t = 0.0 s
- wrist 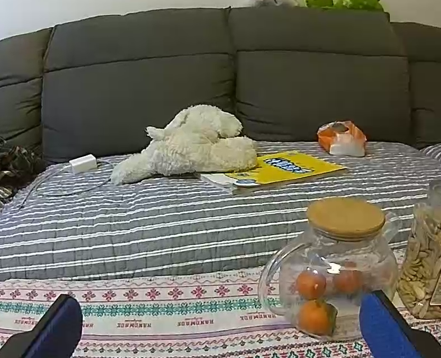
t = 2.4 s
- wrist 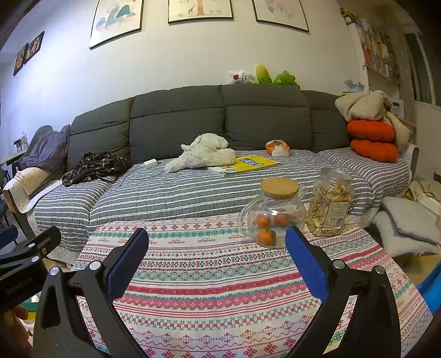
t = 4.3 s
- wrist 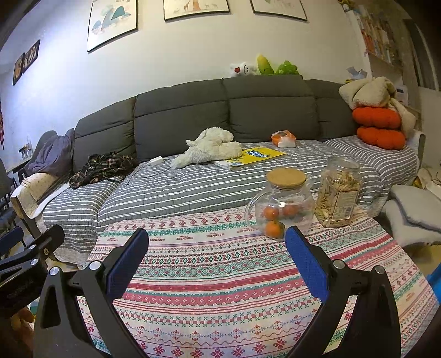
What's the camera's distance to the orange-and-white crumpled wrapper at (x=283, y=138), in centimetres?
76.2 centimeters
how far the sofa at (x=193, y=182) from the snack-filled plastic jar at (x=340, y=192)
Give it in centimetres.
40.6 centimeters
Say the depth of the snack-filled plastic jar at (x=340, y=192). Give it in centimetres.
29.0 centimeters
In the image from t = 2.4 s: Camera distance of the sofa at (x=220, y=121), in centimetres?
93.5 centimeters
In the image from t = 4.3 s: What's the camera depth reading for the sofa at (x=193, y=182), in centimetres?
51.9 centimeters
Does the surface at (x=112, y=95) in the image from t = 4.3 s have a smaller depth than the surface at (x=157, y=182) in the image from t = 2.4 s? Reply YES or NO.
NO
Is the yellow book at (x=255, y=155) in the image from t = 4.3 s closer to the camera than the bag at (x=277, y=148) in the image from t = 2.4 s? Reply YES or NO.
YES
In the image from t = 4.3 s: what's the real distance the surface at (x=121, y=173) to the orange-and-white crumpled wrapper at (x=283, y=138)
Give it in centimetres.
82.5 centimeters
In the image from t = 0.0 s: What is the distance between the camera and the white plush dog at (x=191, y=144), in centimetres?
66.5 centimeters
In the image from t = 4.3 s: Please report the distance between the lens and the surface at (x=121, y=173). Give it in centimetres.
77.2 centimeters
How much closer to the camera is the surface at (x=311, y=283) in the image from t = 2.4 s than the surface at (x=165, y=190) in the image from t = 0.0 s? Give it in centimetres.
52.5 centimeters
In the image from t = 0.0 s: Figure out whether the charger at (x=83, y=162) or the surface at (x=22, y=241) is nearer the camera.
the surface at (x=22, y=241)
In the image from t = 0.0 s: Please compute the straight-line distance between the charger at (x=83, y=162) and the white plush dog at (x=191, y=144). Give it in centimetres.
30.5 centimeters
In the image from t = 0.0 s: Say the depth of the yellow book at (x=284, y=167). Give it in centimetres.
68.8 centimeters
